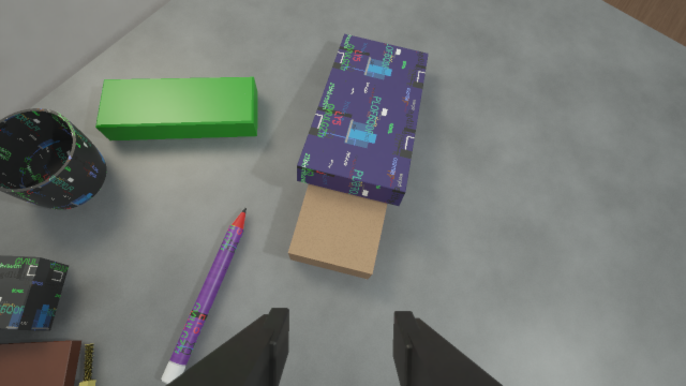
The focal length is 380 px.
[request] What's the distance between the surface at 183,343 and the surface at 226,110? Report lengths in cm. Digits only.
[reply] 18.2
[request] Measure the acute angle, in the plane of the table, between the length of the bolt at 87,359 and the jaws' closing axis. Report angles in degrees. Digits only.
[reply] 79
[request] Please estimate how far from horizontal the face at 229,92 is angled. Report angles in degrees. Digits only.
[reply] 0
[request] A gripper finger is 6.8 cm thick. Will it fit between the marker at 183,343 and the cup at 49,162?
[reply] yes
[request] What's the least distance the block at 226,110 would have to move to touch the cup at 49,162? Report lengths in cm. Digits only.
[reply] 1.0
